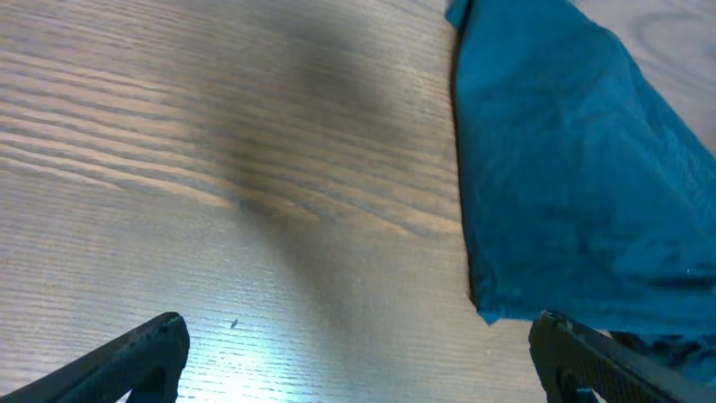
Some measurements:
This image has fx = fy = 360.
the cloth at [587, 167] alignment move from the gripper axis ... right 20.0 cm, down 4.0 cm
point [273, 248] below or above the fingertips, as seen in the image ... above
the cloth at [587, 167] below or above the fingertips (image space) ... above
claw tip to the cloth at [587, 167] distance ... 30.6 cm
